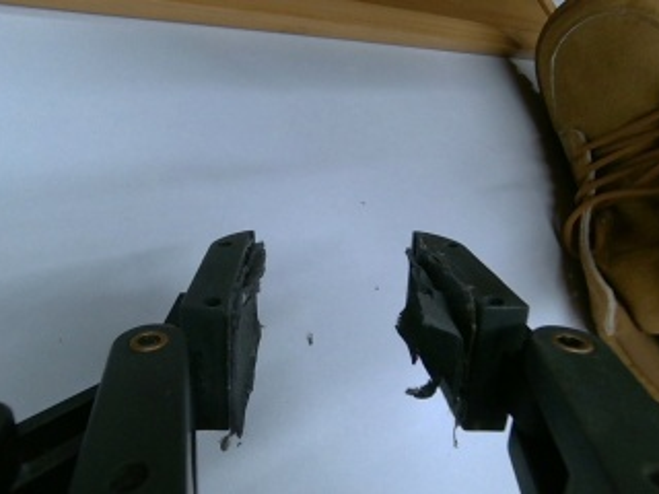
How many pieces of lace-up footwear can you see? There is one piece of lace-up footwear in view.
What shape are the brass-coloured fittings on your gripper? Round, like rings
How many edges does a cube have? Twelve edges
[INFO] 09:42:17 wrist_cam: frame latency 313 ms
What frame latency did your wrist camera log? The logged frame latency was 313 ms.
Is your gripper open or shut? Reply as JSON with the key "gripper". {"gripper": "open"}
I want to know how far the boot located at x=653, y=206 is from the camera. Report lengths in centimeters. 27.5cm or so.
